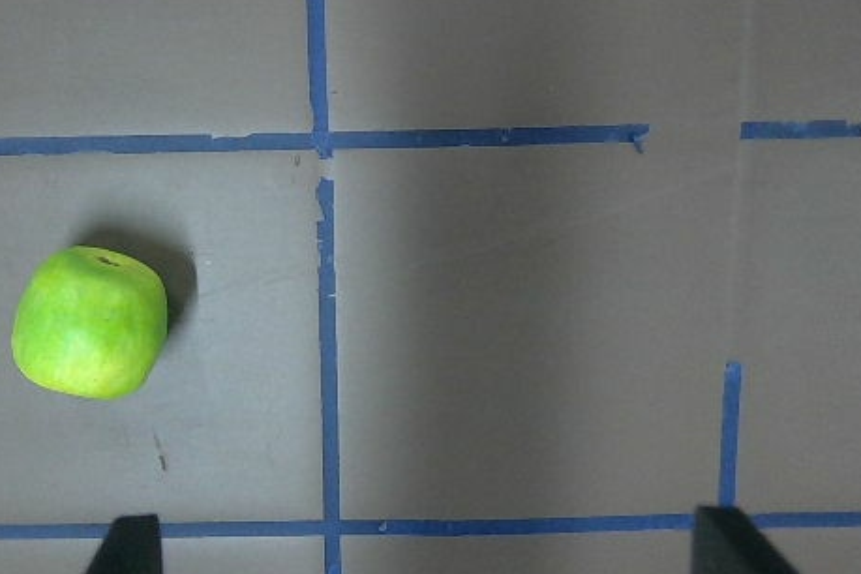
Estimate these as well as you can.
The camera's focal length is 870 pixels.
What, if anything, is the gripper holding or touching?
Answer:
The gripper is not holding any object.
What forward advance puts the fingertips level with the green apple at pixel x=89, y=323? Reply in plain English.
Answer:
For the fingertips to be even with the green apple at pixel x=89, y=323, the arm must advance 11.0 in.
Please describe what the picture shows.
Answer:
A green apple rests on a grey surface marked with strips of blue tape, with the dark tips of a gripper visible at the bottom edge.
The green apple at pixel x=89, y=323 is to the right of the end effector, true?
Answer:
No.
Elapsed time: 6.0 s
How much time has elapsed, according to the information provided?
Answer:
6.0 seconds
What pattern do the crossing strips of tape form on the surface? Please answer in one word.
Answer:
Grid
